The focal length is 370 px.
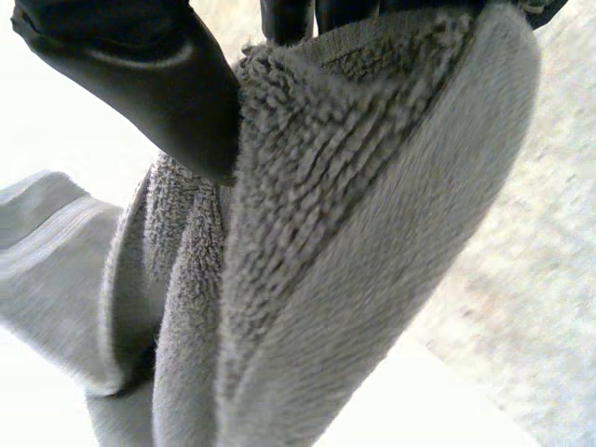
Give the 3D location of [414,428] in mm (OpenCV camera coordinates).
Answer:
(166, 287, 501)

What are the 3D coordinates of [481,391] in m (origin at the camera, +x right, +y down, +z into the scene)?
(0.322, 0.295, 0.626)

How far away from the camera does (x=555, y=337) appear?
564 millimetres

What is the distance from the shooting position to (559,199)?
0.540 metres

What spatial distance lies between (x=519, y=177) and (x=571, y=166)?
6.6 cm

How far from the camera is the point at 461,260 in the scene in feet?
2.029

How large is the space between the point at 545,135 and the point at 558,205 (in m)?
0.106

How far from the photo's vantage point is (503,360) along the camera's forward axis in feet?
1.984

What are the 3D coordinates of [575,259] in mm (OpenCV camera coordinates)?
(418, 58, 539)

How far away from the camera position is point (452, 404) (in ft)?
1.889

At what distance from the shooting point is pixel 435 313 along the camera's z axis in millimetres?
651

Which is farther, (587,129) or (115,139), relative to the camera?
(115,139)

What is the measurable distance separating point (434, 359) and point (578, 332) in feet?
0.727

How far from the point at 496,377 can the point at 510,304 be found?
0.433 ft

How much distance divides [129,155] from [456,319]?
71.7cm

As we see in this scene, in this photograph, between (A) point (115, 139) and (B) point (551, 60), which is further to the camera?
(A) point (115, 139)

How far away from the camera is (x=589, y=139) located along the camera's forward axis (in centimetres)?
51.5

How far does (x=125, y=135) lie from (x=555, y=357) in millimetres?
927

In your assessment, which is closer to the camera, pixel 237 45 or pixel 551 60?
pixel 551 60

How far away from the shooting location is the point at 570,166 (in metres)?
0.529

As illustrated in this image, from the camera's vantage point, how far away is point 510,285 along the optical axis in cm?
58.6
